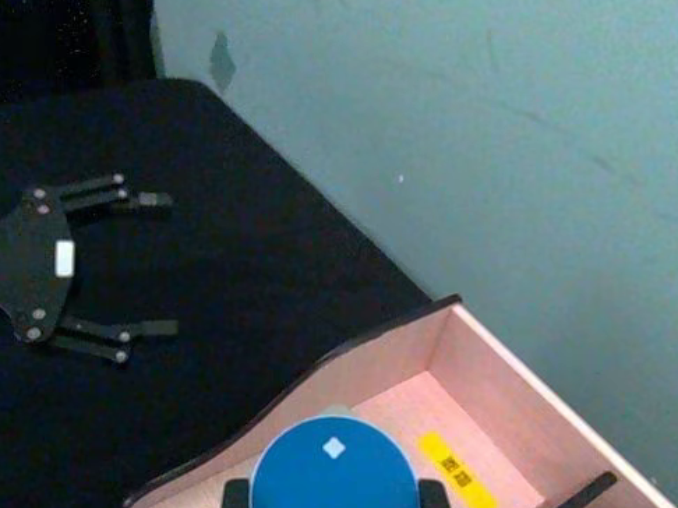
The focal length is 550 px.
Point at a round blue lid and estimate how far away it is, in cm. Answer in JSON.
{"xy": [332, 486], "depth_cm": 15.4}
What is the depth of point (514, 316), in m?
0.42
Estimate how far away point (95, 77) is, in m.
0.83
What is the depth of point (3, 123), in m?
0.62
